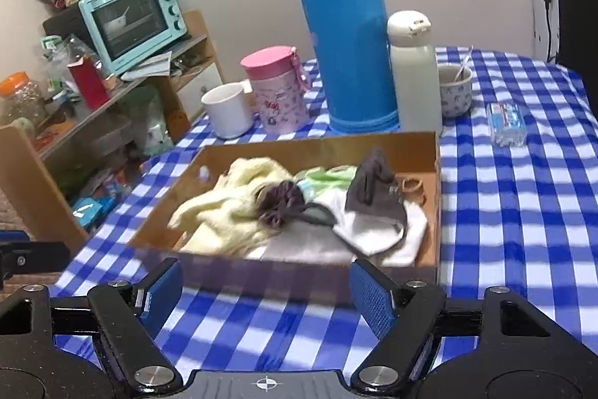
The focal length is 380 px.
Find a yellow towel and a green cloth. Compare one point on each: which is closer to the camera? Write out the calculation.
Yellow towel: at (222, 222), depth: about 40.0 cm
Green cloth: at (313, 181), depth: about 46.3 cm
Comparison: 40.0 < 46.3
Closer to the camera: yellow towel
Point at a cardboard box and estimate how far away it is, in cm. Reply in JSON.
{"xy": [413, 153], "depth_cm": 46.2}
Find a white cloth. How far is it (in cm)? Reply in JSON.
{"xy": [302, 243], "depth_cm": 39.6}
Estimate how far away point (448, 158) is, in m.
0.489
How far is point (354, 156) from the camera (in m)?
0.497
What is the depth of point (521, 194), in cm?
38.9
